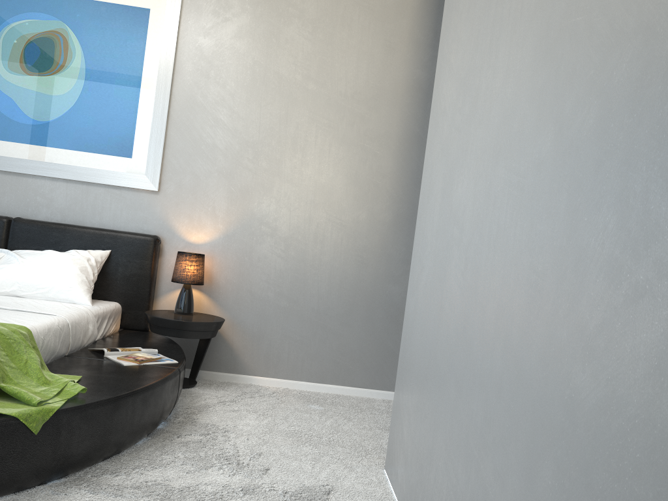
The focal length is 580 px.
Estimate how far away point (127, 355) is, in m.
3.01
